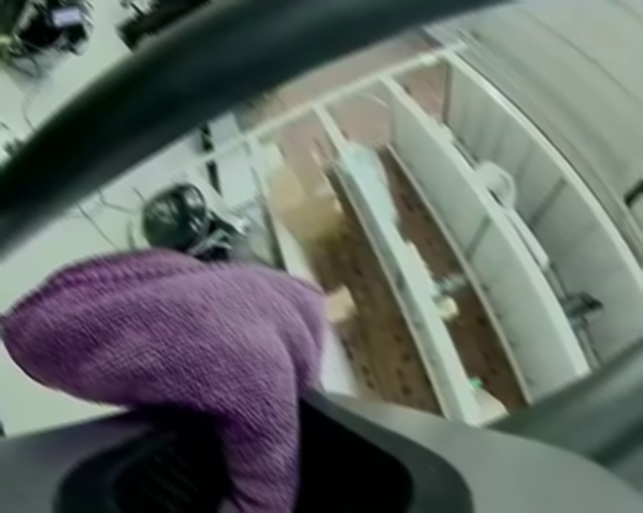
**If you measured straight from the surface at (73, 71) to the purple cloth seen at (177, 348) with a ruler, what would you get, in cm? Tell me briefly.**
Close to 172.4 centimeters.

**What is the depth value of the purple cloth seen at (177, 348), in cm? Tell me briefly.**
About 5.8 centimeters from the camera.

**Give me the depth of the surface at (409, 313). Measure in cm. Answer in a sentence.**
That's 163.3 centimeters.

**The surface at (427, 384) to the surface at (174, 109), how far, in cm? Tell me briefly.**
Roughly 174.7 centimeters in a straight line.

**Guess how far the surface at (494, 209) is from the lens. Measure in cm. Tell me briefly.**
115.6 centimeters, roughly.

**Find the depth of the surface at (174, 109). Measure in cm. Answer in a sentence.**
That's 11.1 centimeters.

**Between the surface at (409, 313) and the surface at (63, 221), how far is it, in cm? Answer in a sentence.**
It's about 165.2 centimeters.

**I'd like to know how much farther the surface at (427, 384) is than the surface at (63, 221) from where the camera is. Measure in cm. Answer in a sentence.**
The surface at (427, 384) is 77.8 centimeters farther back.

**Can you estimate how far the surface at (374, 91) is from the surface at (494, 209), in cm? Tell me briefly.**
102.8 centimeters or so.

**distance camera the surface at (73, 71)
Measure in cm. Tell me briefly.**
Roughly 98.1 centimeters.

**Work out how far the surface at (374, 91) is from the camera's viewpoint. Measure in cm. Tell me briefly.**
Roughly 167.7 centimeters from the viewpoint.

